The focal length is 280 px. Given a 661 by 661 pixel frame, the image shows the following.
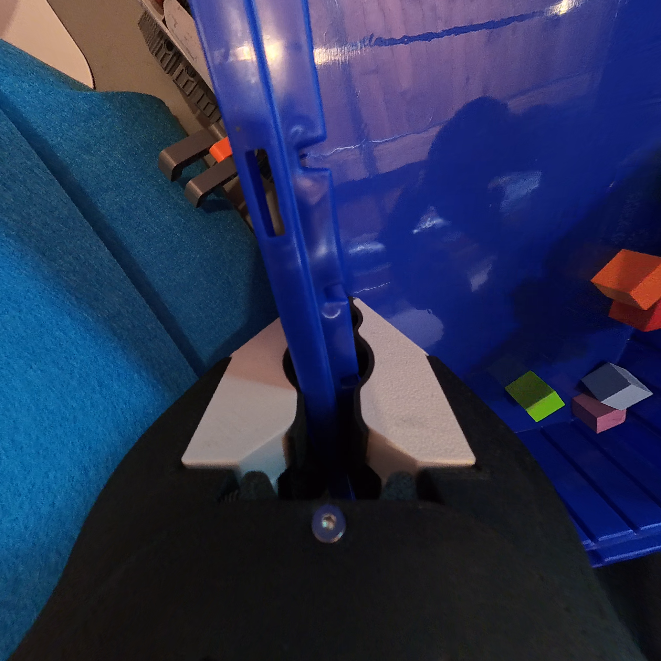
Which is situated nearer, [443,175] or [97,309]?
[97,309]

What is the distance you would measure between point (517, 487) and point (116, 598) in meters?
0.073

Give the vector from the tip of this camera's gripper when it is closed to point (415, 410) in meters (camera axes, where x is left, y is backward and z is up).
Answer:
(-0.023, 0.077, -0.037)

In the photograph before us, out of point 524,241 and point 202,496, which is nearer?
point 202,496

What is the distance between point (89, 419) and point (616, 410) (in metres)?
0.349

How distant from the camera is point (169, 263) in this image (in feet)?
0.441

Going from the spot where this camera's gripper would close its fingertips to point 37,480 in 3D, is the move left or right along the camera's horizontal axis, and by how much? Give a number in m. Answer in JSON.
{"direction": "left", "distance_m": 0.081}

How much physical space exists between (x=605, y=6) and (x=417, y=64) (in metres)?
0.086

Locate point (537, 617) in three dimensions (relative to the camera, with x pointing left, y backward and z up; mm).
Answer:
(-29, -39, -41)

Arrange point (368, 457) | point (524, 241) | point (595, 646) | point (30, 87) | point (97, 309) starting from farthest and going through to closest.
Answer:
1. point (524, 241)
2. point (30, 87)
3. point (97, 309)
4. point (368, 457)
5. point (595, 646)

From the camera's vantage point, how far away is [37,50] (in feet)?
0.703

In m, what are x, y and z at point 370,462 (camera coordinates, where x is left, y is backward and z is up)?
(-0.010, -0.072, -0.034)

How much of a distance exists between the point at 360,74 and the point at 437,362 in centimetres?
13.3

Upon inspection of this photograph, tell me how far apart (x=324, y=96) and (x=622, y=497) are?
341 mm

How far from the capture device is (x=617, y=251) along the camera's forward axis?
18.4cm

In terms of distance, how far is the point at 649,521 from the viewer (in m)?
0.200

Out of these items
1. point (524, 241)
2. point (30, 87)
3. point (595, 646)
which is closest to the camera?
point (595, 646)

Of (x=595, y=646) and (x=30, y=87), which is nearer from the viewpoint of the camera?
(x=595, y=646)

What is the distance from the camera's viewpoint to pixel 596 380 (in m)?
0.233

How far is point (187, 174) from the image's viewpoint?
0.165m

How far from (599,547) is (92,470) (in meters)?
0.311

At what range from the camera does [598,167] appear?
6.18 inches

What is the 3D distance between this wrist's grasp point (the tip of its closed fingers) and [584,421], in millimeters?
273

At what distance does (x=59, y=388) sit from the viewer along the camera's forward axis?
0.085 metres

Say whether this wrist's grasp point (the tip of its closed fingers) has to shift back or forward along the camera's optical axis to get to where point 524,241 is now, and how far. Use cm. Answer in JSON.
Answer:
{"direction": "forward", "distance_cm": 2.2}

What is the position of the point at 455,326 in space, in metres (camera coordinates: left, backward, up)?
(-0.089, -0.197, 0.003)

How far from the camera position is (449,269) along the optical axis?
176 millimetres
